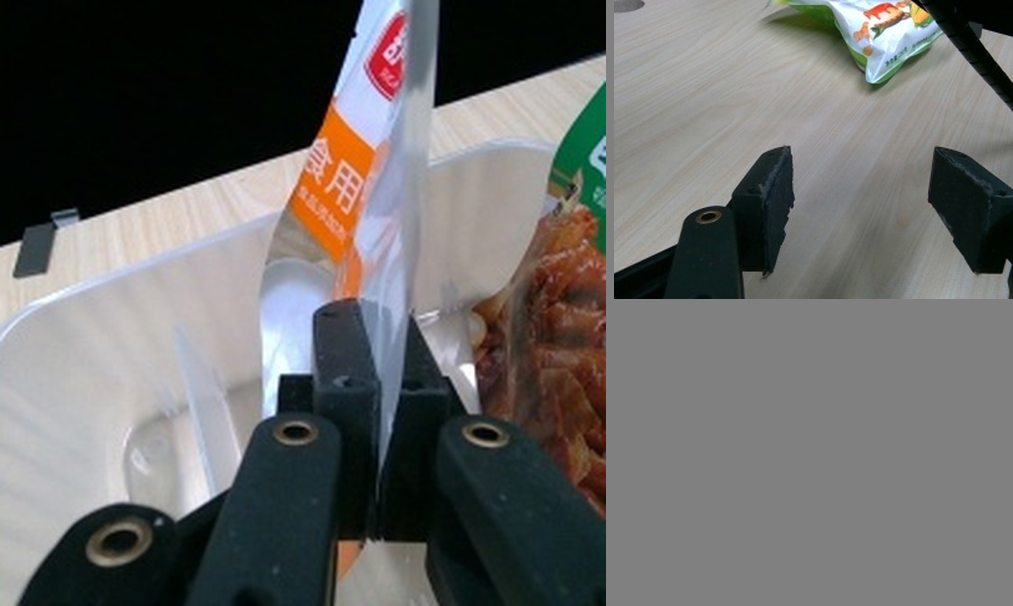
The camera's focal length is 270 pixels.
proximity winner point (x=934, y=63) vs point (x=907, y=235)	point (x=907, y=235)
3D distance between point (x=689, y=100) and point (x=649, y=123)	39 millimeters
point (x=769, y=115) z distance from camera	246 millimeters
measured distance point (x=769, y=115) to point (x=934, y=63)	202 millimeters
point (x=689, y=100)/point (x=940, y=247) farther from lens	point (x=689, y=100)
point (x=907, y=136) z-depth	227 millimeters
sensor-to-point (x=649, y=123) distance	239 millimeters
